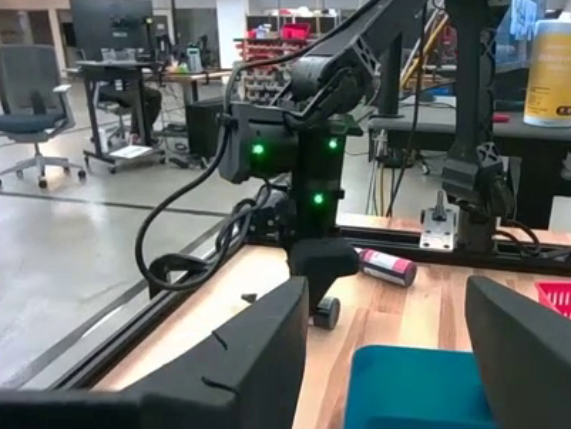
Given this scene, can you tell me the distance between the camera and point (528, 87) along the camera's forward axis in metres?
0.93

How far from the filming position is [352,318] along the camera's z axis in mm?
547

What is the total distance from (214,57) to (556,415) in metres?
5.33

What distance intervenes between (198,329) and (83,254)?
8.110ft

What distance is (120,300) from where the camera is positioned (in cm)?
228.0

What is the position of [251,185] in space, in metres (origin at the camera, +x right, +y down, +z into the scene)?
(-0.264, -0.232, 3.835)

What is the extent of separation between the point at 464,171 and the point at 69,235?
2904 millimetres

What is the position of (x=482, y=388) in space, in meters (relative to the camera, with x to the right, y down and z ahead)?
(0.165, 0.146, 0.368)

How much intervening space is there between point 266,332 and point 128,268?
2.65 metres

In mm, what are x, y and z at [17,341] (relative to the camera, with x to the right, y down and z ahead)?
(-1068, 511, 2014)

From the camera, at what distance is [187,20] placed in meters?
4.99

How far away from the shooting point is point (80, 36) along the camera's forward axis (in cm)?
391.4

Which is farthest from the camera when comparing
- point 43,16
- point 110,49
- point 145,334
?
point 43,16

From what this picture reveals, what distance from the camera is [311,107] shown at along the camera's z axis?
0.45 meters

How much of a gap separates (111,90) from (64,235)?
1645 millimetres

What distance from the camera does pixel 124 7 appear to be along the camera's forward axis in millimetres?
3931

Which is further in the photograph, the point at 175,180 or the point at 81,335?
the point at 175,180

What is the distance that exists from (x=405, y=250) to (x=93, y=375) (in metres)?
0.43

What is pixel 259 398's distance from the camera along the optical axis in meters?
0.07

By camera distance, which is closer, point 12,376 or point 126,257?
point 12,376

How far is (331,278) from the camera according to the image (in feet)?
1.60

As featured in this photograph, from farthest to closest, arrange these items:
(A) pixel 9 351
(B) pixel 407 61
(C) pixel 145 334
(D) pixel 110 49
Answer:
(D) pixel 110 49, (A) pixel 9 351, (B) pixel 407 61, (C) pixel 145 334

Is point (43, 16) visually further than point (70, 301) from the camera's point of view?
Yes
